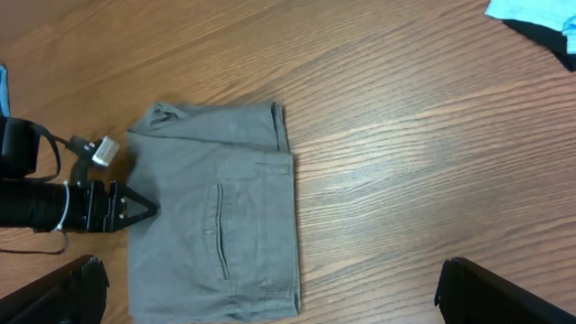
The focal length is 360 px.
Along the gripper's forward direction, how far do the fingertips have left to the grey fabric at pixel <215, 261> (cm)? 30.3 cm
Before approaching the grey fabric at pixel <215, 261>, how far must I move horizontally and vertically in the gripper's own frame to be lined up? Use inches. 3.1 in left, 10.8 in down
